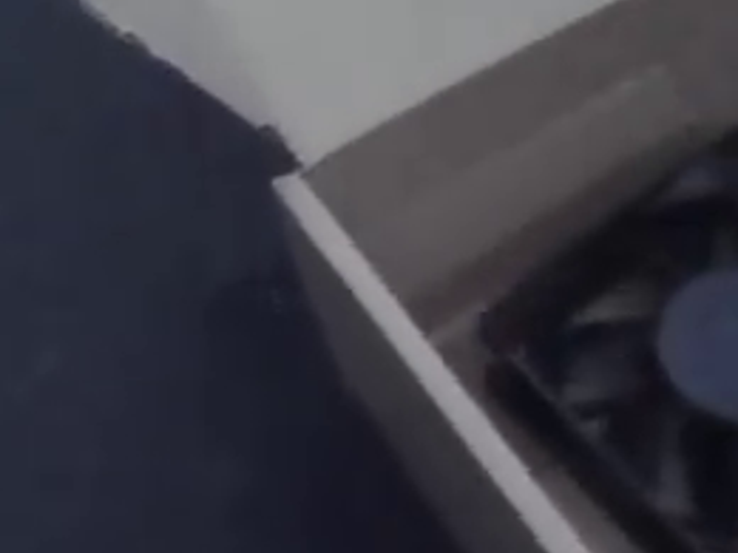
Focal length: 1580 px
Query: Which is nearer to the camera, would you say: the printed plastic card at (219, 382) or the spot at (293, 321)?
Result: not in frame
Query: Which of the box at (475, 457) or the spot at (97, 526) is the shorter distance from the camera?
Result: box at (475, 457)
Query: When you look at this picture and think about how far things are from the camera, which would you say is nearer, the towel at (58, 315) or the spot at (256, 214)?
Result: not in the image
